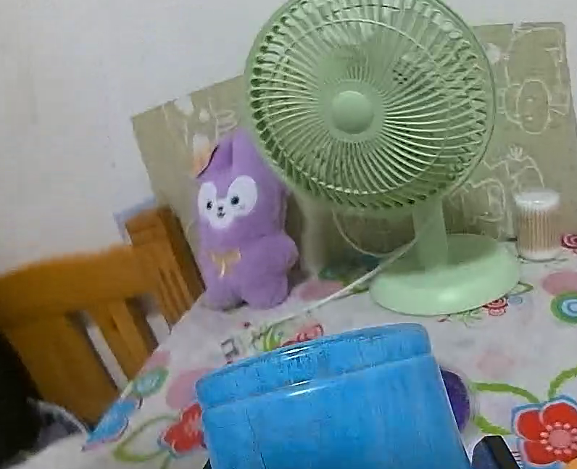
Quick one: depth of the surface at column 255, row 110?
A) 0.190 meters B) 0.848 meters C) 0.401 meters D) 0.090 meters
C
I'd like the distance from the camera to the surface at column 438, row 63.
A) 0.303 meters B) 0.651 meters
A
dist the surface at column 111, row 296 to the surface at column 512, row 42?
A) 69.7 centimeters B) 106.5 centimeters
A
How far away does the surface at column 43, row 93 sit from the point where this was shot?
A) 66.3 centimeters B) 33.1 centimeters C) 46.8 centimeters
A
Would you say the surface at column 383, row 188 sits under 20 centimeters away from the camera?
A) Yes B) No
B
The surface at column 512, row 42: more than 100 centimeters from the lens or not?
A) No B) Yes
A
